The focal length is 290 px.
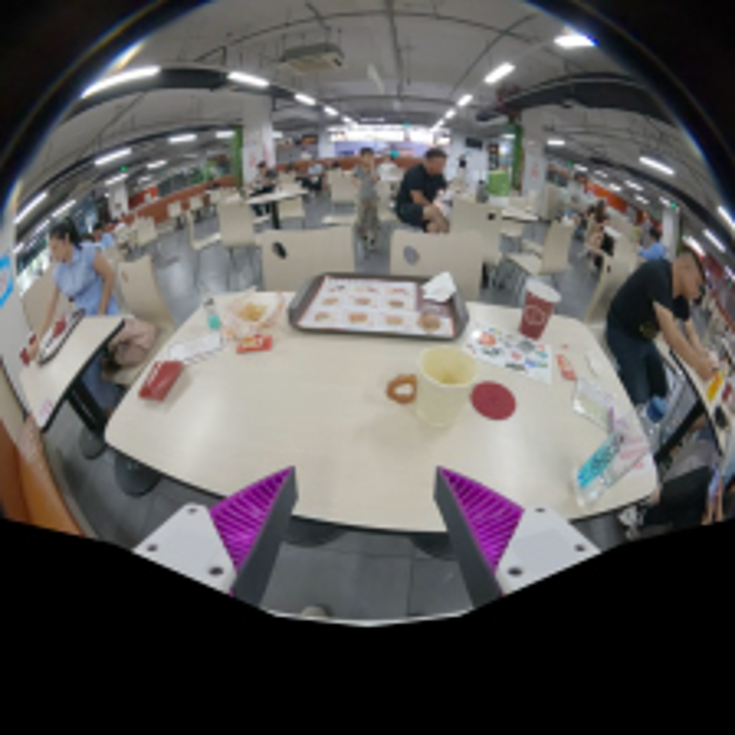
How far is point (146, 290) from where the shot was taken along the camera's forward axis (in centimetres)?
102.1

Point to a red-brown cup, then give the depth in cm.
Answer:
(539,313), 58.8 cm

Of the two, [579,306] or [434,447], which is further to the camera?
[579,306]

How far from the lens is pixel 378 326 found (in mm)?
648

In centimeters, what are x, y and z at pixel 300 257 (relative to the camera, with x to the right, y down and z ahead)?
(-25.5, -40.0, 98.5)

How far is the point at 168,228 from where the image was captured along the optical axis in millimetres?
4523

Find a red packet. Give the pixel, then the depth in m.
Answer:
(162, 382), 0.480 m

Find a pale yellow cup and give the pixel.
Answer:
(444, 385)

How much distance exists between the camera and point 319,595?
28.86 inches

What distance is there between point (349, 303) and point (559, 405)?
553 mm

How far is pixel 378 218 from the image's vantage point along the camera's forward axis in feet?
9.152

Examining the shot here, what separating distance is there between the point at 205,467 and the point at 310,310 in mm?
459

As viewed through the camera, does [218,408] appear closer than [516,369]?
Yes

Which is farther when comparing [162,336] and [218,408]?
[162,336]

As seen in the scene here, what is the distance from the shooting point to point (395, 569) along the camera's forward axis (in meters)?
0.818

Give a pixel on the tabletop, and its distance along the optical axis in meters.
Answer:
(280, 421), 0.460 meters

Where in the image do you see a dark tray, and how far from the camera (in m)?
(375, 310), 0.701 m

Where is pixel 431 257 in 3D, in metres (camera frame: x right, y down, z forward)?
(0.210, -0.367, 0.907)

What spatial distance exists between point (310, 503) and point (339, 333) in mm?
376

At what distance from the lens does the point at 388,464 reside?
15.89 inches

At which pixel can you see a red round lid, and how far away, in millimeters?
[493, 401], 486 millimeters

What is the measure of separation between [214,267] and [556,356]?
333.4cm

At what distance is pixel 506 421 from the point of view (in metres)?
0.452
